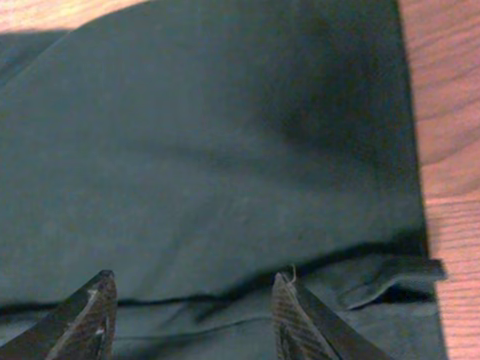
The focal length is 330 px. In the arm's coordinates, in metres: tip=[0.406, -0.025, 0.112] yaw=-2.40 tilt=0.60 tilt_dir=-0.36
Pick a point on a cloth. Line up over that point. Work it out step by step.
Cloth: at (170, 145)
Where the gripper would land: (252, 250)
Gap right in the picture ≈ -0.056 m
Gap up in the picture ≈ 0.072 m
Picture right, in the arm's axes = (cos(yaw), sin(yaw)) = (cos(-2.40), sin(-2.40)) = (-0.737, -0.675)
Picture up, in the arm's axes = (-sin(yaw), cos(yaw)) = (0.675, -0.737)
Move = gap right · picture right + gap up · picture up = -0.056 · (-0.737, -0.675) + 0.072 · (0.675, -0.737) = (0.090, -0.015) m
Target = tip + move = (0.406, -0.025) + (0.090, -0.015) = (0.496, -0.040) m
Distance to move = √(0.090² + (-0.015)²) = 0.091 m
Already lined up (within 0.02 m)? 0.091 ≥ 0.02, so no
